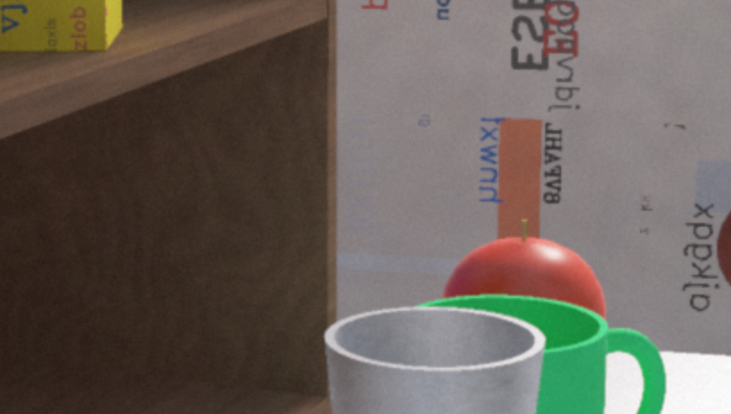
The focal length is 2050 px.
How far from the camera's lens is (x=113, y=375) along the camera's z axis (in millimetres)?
974

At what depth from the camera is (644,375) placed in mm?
854

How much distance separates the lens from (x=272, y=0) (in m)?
0.874

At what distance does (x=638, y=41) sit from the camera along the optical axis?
1374mm

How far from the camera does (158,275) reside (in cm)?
96.2

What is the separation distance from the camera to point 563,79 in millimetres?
1390

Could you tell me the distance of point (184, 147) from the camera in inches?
37.10
